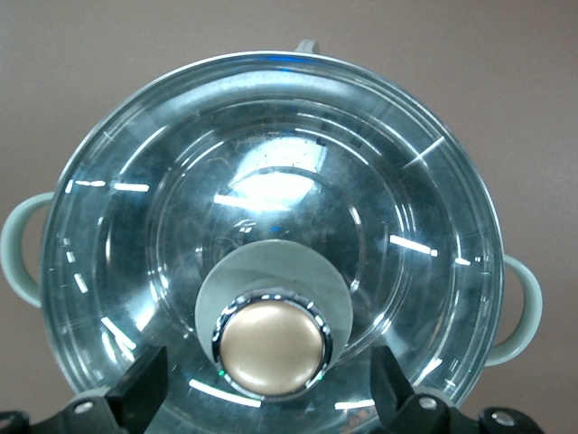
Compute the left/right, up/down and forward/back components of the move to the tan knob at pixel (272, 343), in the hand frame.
0.1 inches to the right, 0.8 inches up, 1.3 inches back.
